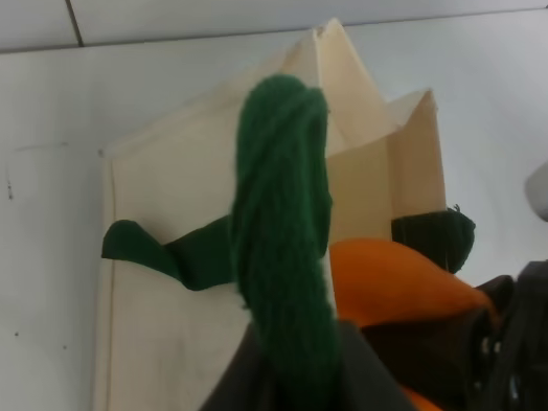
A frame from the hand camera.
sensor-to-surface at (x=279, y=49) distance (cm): 52.2
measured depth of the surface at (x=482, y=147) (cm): 52.5
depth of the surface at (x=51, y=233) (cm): 46.9
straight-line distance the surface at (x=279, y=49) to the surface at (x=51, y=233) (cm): 23.0
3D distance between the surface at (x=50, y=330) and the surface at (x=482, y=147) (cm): 36.4
